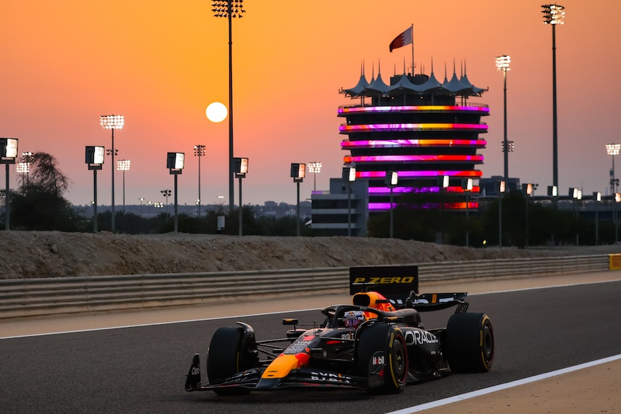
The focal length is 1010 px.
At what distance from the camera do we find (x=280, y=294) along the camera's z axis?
27.3 metres

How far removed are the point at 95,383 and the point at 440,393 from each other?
373 centimetres

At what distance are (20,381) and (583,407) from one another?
598 centimetres

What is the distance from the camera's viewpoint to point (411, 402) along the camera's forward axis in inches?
384

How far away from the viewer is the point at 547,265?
4078 centimetres

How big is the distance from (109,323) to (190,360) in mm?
6360

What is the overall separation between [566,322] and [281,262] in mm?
25136

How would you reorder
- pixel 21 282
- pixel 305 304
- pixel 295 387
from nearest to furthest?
pixel 295 387
pixel 21 282
pixel 305 304

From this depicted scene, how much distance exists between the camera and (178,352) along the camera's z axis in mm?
14105

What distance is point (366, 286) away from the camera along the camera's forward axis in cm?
1309

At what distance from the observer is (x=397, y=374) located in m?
10.2

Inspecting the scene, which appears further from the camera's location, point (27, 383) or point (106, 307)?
point (106, 307)

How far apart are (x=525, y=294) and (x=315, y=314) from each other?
950 cm

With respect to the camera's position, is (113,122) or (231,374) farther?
(113,122)

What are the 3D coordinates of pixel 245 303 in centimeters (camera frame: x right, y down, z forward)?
(-160, 239, 2492)

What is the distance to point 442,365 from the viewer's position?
38.8ft

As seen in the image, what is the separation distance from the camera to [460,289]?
31.7m

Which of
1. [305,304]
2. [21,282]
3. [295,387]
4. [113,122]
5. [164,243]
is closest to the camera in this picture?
[295,387]

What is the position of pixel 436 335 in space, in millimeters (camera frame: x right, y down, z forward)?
(1501, 1532, 12119)

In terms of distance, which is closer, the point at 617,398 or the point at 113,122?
the point at 617,398

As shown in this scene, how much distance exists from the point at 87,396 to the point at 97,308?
465 inches

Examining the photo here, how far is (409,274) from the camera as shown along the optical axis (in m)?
13.5

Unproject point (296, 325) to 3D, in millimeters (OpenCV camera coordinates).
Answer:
(-160, 1299, 11136)
